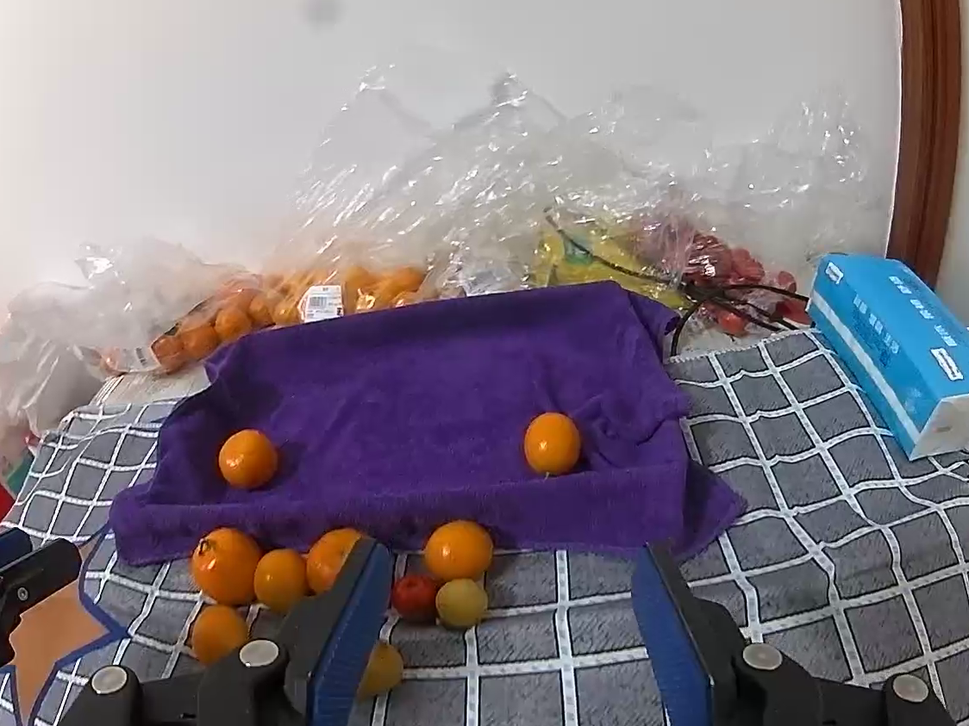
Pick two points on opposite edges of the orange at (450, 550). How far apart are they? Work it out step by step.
True size ~ 3.4 cm
Edge pixels: (424, 553), (492, 547)
Size in pixels = sqrt((492 - 424)**2 + (553 - 547)**2) = 68 px
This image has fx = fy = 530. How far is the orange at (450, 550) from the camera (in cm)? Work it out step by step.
Distance from the camera = focal length * true size / size in pixels = 530 * 3.4 / 68 = 26.5 cm
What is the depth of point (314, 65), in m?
0.413
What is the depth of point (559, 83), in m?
0.433
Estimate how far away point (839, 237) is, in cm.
47.2
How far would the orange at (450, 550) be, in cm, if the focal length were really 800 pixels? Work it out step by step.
Distance from the camera = focal length * true size / size in pixels = 800 * 3.4 / 68 = 40.0 cm
